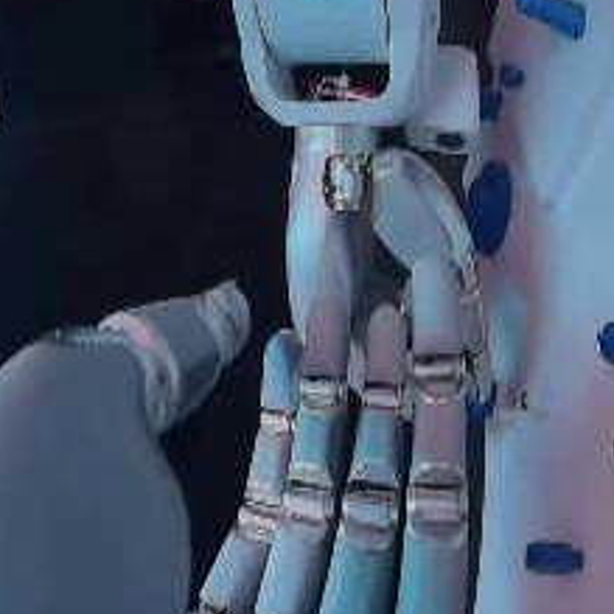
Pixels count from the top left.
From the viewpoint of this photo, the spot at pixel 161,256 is 82.6 centimetres away.
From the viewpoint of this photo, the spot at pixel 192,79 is 119.1 centimetres away.
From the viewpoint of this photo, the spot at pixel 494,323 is 28.9 centimetres away.
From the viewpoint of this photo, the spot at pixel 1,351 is 68.6 centimetres away.
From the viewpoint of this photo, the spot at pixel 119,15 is 113.3 centimetres away.
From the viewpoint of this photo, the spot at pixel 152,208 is 90.1 centimetres away.
